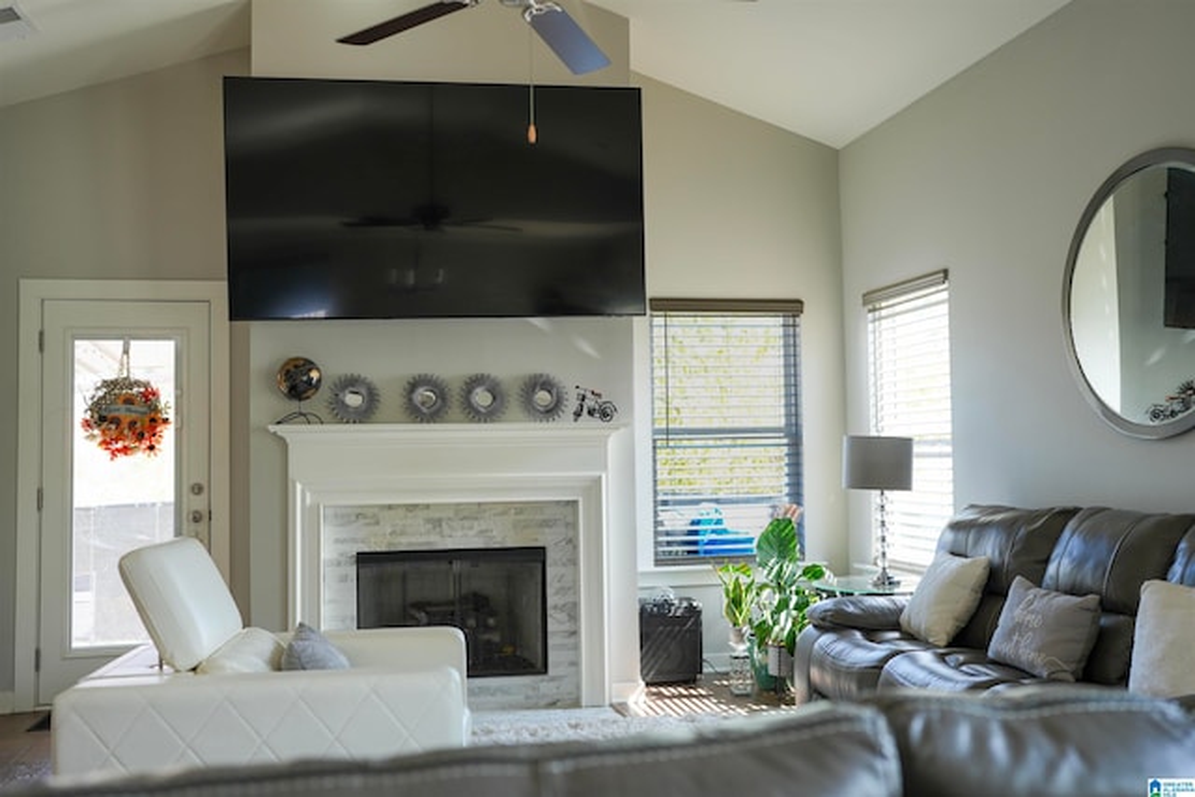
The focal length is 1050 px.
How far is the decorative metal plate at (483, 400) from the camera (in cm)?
510.5
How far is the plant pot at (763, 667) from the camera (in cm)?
522.7
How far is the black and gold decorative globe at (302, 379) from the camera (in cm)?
496.5
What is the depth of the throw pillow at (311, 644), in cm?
295.7
